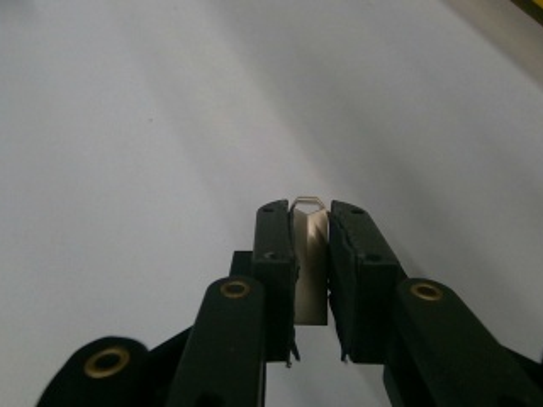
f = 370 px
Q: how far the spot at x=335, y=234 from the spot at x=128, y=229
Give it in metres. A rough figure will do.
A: Close to 0.10 m.
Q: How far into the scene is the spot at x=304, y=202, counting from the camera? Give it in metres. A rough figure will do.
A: It's about 0.10 m away.
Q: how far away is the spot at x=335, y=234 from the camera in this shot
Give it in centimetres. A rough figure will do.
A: Somewhere near 9 cm.
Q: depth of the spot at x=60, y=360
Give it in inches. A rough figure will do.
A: The camera is 5 in from the spot at x=60, y=360.
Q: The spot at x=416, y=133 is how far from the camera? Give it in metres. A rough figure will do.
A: It's 0.16 m away.
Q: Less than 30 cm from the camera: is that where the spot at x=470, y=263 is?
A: yes
